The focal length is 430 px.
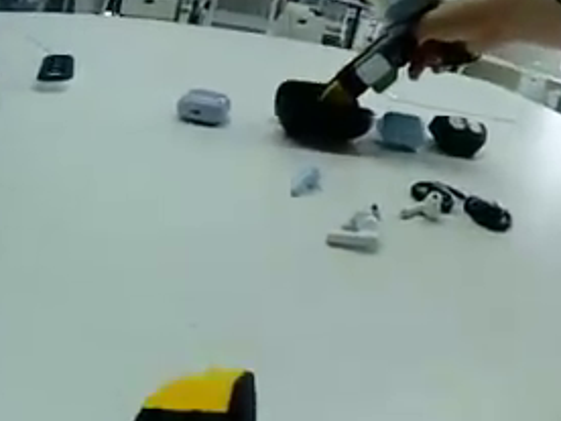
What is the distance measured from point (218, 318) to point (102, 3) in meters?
5.009

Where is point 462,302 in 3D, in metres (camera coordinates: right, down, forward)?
(0.097, 0.052, 0.216)

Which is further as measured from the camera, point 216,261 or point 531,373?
point 216,261

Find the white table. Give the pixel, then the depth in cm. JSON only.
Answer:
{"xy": [72, 251], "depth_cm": 20.7}

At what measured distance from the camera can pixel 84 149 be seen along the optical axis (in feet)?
1.019

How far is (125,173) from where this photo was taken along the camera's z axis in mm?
290

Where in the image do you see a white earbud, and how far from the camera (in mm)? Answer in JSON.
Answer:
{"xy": [354, 236], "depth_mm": 251}

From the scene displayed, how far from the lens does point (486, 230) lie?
296mm

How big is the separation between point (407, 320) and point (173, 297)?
112mm

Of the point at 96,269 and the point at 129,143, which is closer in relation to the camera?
the point at 96,269

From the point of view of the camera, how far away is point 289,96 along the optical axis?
0.413m

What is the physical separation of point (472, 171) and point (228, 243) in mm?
295

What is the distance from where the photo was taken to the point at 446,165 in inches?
16.42

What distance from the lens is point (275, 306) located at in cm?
20.1

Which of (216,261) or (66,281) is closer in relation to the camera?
(66,281)

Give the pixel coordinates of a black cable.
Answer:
(468, 206)

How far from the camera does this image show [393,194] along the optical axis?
0.334m

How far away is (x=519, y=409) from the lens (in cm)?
14.9

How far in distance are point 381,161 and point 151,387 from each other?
0.306 metres

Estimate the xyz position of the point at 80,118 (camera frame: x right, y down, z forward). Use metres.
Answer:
(-0.192, -0.076, 0.363)
